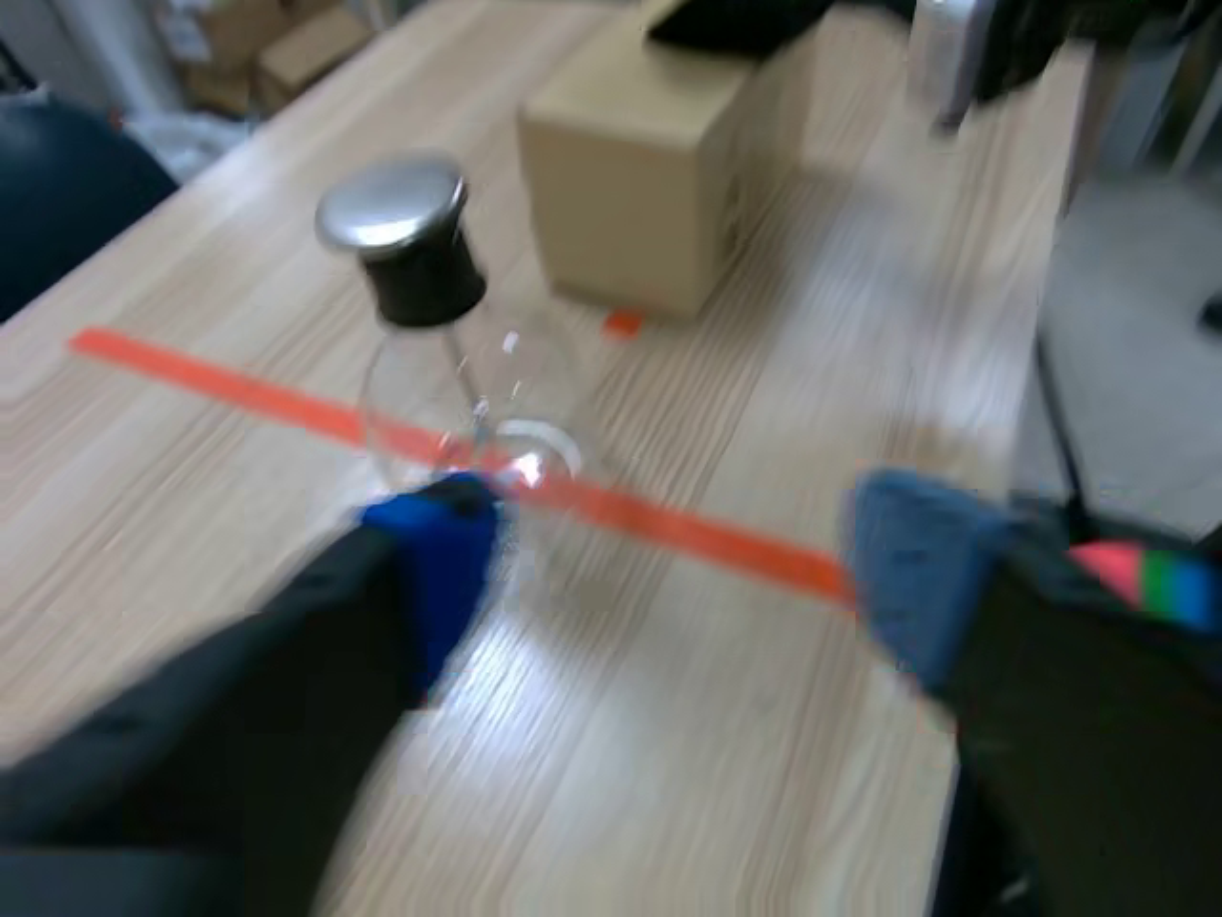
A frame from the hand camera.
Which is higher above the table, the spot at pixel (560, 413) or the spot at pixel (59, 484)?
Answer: The spot at pixel (560, 413).
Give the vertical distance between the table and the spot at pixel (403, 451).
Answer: About 6.6 centimetres.
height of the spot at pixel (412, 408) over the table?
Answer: About 8.2 centimetres.
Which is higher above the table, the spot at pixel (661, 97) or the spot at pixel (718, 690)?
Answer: The spot at pixel (661, 97).
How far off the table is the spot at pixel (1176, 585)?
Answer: About 5.0 centimetres.
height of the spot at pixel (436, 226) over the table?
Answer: About 14.9 centimetres.
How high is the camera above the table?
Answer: About 27.6 centimetres.
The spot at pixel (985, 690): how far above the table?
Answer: About 17.7 centimetres.
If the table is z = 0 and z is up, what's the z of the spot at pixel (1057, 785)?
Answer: About 18.2 centimetres.
